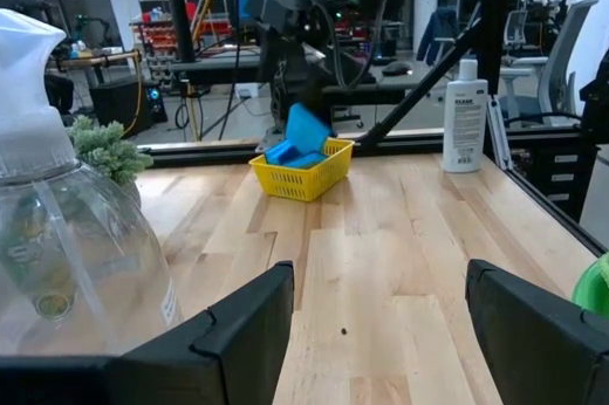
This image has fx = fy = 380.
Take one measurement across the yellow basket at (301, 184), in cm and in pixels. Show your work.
True span ≈ 15.6 cm
Edge pixels: (262, 183), (351, 162)
Span in pixels = √((351 - 262)² + (183 - 162)²) = 91 px
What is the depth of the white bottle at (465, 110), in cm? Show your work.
True span ≈ 18.2 cm
Edge pixels: (462, 171), (469, 60)
Span in pixels = √((469 - 462)² + (171 - 60)²) = 111 px
Distance = focal length × true span / span in pixels = 380 × 18.2 / 111 = 62.3 cm
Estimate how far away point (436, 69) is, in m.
0.702
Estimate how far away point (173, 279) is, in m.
0.421
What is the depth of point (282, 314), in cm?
9.2
